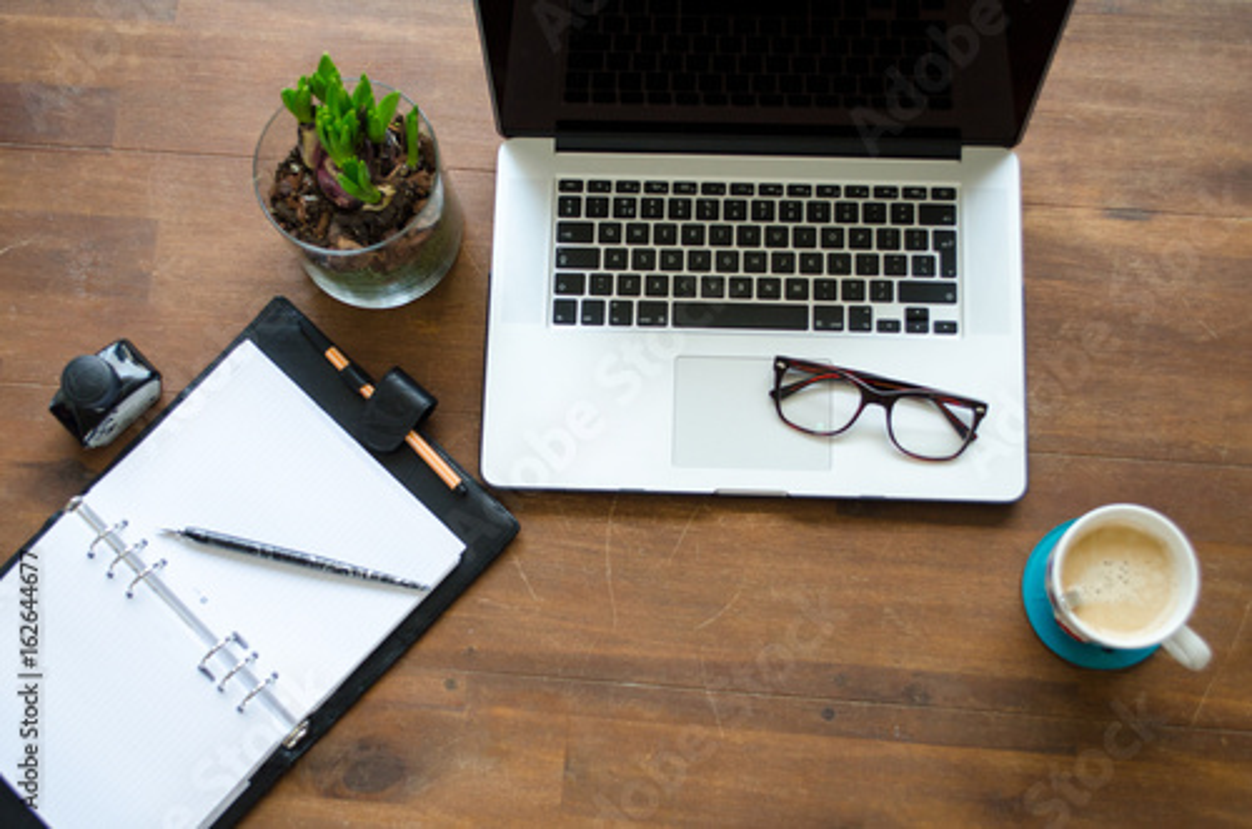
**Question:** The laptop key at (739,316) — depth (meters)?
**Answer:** Roughly 1.056m.

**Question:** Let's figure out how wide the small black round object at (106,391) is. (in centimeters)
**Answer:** Probably around 5.5cm.

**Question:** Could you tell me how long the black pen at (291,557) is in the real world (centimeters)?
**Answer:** It comes to about 17.9cm.

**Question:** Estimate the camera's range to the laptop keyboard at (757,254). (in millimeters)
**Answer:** Depth: 1062mm.

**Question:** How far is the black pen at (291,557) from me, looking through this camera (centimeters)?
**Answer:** Looks like 103.8cm.

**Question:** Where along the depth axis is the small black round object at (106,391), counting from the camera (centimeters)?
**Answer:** The small black round object at (106,391) sits about 103.3cm away.

